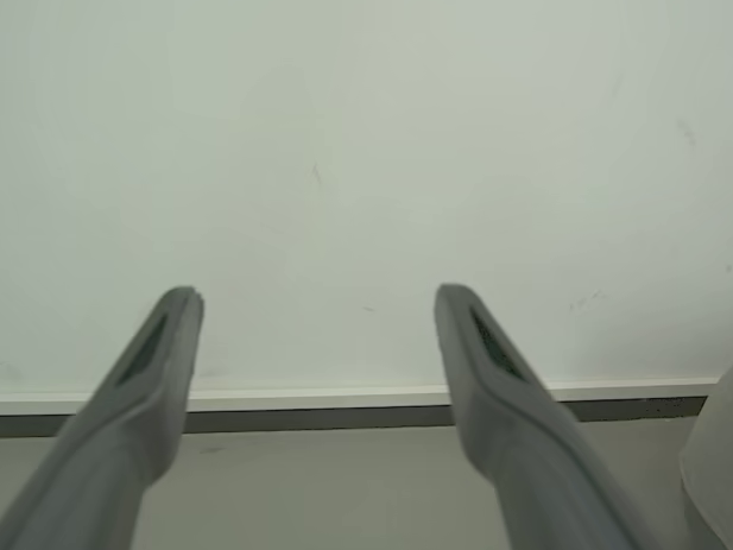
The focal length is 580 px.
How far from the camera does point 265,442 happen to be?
0.81m

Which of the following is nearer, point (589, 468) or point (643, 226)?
point (589, 468)

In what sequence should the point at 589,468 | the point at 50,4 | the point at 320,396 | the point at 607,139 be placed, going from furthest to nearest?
the point at 320,396 > the point at 607,139 > the point at 50,4 > the point at 589,468

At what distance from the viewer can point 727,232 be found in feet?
2.62

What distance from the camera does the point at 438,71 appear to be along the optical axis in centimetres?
62.3

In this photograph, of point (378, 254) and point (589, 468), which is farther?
point (378, 254)

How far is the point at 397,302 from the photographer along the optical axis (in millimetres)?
761

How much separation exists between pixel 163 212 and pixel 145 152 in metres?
0.07

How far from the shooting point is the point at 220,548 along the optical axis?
0.66 metres

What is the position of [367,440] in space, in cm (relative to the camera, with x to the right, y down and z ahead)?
(0.1, 23.3, 83.5)

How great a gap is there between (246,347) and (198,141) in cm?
27.9

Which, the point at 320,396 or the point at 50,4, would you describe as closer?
the point at 50,4

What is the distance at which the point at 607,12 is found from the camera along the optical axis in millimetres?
626

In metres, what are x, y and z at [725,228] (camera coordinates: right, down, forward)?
(0.464, -0.061, 0.794)

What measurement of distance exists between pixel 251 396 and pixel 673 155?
60.7cm

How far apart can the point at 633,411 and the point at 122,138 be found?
818mm

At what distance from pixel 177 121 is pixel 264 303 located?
24.7 centimetres

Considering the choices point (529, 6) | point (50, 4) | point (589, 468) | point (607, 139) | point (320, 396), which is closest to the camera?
point (589, 468)

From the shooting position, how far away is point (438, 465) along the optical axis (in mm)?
810

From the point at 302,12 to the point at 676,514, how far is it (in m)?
0.76

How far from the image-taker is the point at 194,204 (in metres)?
0.64

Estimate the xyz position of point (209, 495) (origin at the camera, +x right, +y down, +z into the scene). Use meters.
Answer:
(-0.195, 0.276, 0.718)

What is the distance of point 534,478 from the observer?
0.07 meters
